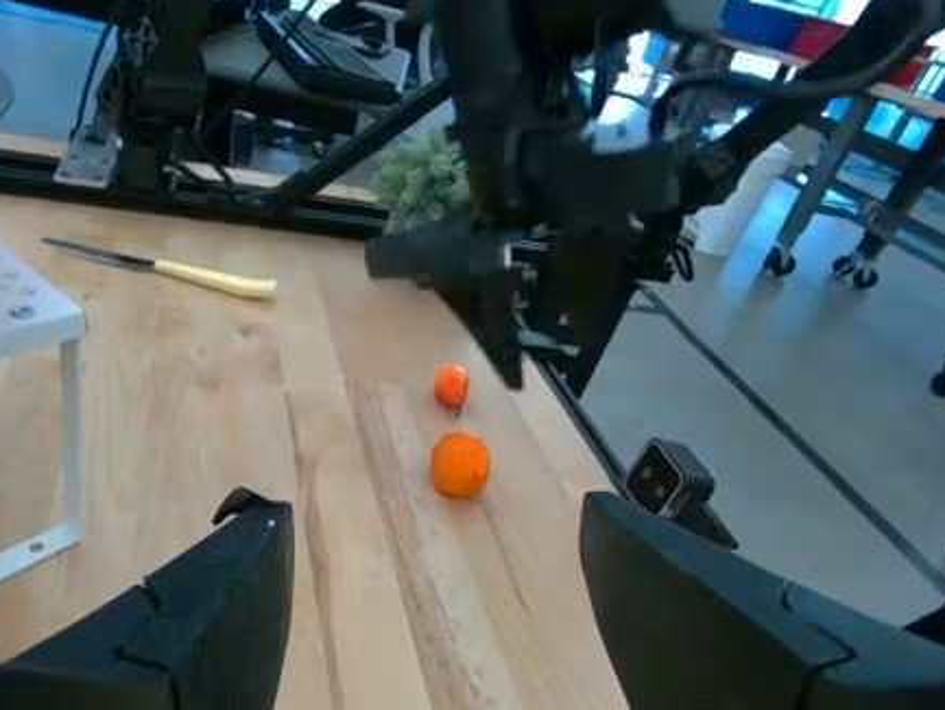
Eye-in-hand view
Sideways move to line up with the orange fruit at column 459, row 451, please. Report lengths in cm. Number only. Use signs: + is left.
Answer: -4.6
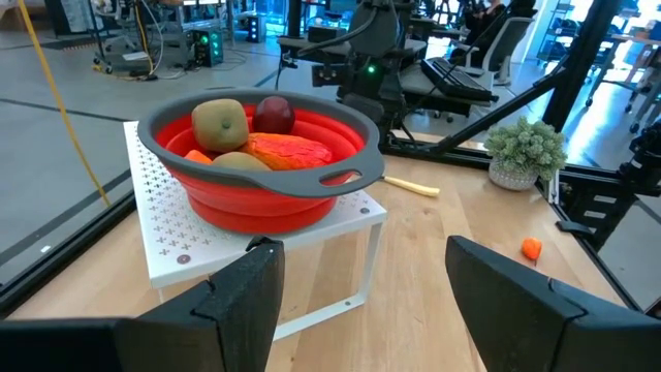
Sideways move to line up with the dark red ball at column 274, row 118, please. Report lengths in cm. Number only. Use signs: + is left.
Answer: +7.1
